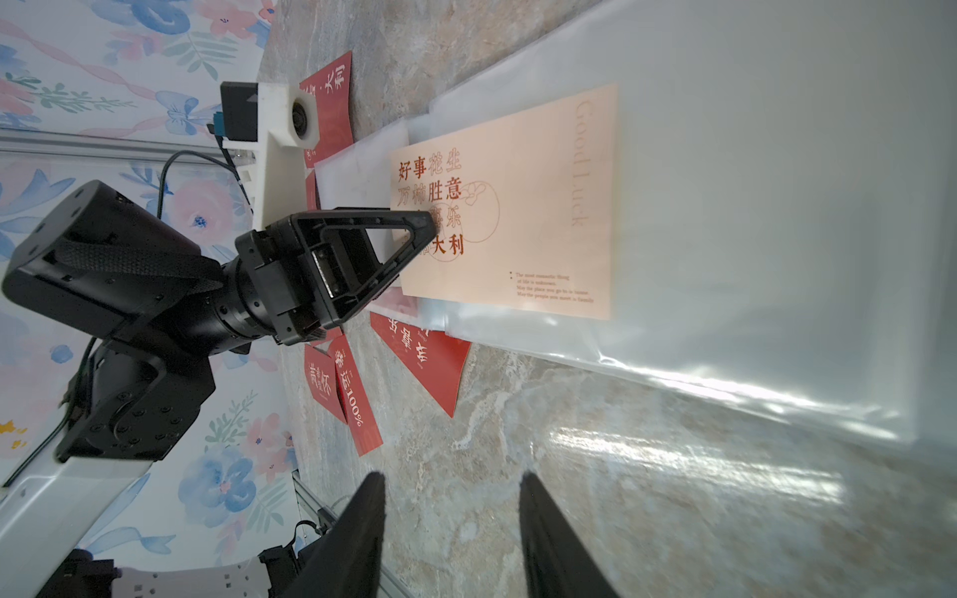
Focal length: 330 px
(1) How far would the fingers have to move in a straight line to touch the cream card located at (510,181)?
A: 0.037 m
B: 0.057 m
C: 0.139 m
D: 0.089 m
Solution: C: 0.139 m
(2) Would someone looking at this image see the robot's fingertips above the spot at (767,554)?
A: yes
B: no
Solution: A: yes
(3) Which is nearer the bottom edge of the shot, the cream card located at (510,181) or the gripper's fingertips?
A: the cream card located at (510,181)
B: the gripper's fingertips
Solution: B: the gripper's fingertips
